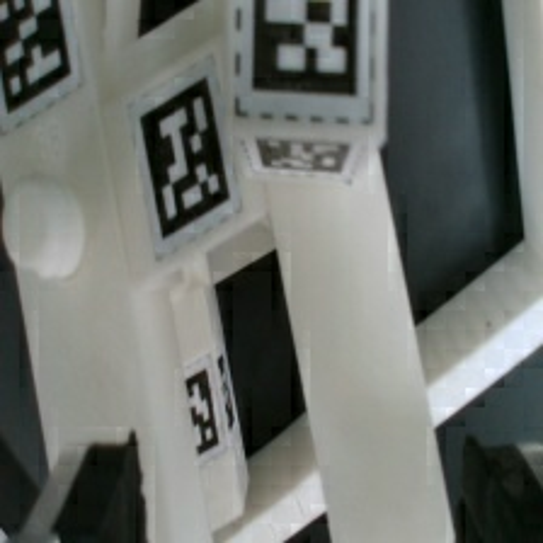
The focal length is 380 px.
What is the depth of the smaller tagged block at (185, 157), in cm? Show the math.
Real size ~ 2.3 cm
Endpoints: (141, 166), (224, 150)
Apparent size = sqrt((224 - 141)**2 + (166 - 150)**2) = 85 px
Depth = focal length * real size / apparent size = 380 * 2.3 / 85 = 10.3 cm
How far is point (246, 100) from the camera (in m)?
0.07
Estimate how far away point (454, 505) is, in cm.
30.5
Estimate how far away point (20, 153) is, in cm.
10.4
